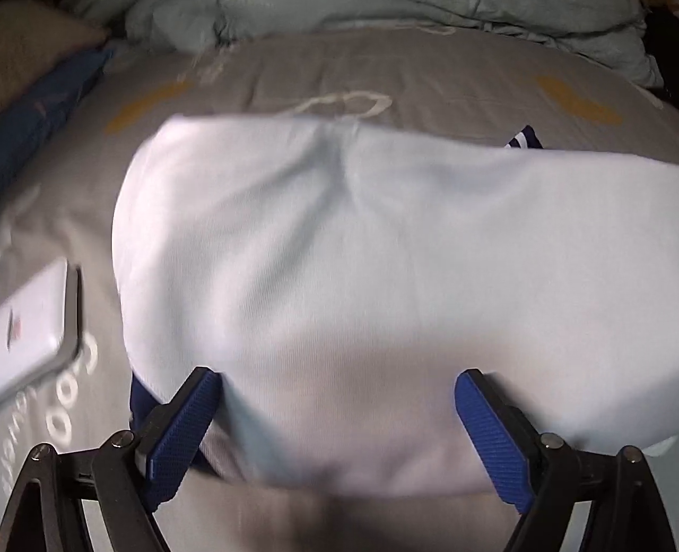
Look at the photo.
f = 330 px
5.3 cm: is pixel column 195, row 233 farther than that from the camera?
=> Yes
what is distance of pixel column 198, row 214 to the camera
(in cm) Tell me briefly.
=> 12.1 cm, roughly.
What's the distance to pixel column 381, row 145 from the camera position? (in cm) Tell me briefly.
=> Roughly 14.8 cm.
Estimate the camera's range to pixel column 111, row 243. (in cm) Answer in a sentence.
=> That's 19.5 cm.
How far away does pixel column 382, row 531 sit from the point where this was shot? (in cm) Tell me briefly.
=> Roughly 10.2 cm.
